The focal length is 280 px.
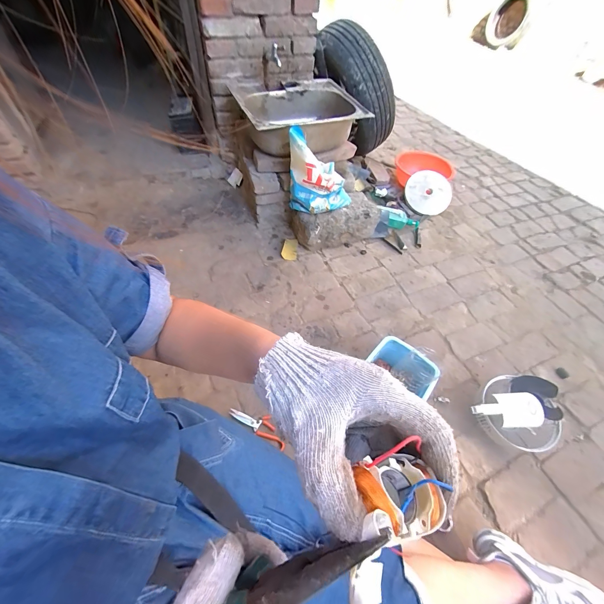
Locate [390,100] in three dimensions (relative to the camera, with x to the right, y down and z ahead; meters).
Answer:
(0.462, -1.051, 1.465)

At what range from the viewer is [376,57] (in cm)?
132.1

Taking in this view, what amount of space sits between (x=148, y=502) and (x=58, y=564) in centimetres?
6.8

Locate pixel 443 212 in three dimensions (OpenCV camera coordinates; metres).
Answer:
(0.786, -0.498, 1.558)

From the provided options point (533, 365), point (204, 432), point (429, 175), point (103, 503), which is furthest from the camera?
point (429, 175)

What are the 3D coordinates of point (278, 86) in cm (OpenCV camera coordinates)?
(-11.1, -101.6, 131.9)

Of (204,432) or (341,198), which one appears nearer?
(204,432)

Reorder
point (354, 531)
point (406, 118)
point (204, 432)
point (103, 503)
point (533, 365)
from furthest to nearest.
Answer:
point (406, 118) → point (533, 365) → point (204, 432) → point (103, 503) → point (354, 531)

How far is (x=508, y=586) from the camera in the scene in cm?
56.1

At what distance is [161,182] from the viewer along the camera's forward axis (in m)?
1.563

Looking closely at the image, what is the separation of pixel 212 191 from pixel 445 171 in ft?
4.453

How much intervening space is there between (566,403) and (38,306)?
1388mm

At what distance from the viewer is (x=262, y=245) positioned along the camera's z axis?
1.352m

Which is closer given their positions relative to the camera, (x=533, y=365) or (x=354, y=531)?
(x=354, y=531)

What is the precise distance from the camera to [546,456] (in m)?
0.850

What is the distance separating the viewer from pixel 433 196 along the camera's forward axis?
5.181 feet

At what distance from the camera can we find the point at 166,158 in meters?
1.544

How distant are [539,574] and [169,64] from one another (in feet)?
9.557

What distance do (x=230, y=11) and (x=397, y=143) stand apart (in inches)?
56.54

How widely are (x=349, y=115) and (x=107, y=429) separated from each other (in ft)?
4.328

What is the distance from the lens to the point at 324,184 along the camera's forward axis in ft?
3.671

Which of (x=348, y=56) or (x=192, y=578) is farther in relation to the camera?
(x=348, y=56)

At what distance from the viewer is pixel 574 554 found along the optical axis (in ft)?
2.328
